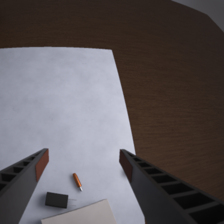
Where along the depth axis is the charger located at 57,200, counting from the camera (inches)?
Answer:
12.0 inches
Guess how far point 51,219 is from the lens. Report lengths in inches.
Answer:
10.6 inches
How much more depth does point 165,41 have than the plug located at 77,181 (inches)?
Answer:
84.2 inches
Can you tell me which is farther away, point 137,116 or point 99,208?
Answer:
Point 137,116
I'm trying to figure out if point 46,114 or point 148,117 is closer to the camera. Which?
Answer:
Point 46,114
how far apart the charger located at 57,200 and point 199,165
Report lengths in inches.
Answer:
62.2 inches
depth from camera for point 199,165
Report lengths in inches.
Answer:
58.9 inches
